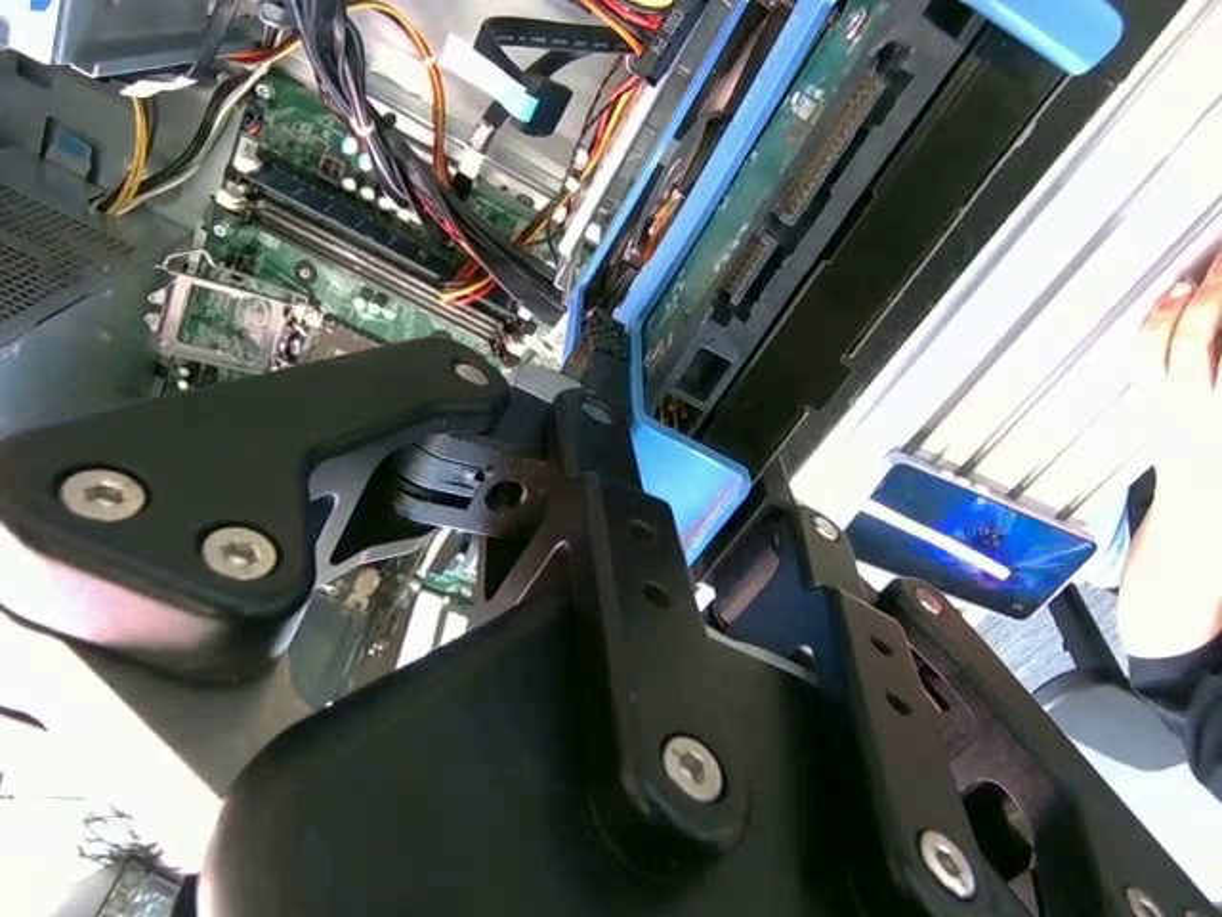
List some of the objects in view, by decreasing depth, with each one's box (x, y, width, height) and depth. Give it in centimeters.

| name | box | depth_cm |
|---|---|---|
| black office chair | [1033, 586, 153, 186] | 72.3 |
| green circuit board | [422, 546, 55, 58] | 49.1 |
| smartphone | [848, 455, 248, 164] | 48.4 |
| green circuit board | [179, 218, 321, 147] | 39.7 |
| green circuit board | [252, 71, 283, 164] | 34.8 |
| colored wire bundle | [103, 61, 168, 155] | 33.6 |
| colored wire bundle | [95, 97, 60, 117] | 32.7 |
| colored wire bundle | [229, 0, 218, 180] | 31.1 |
| colored wire bundle | [288, 0, 271, 317] | 26.8 |

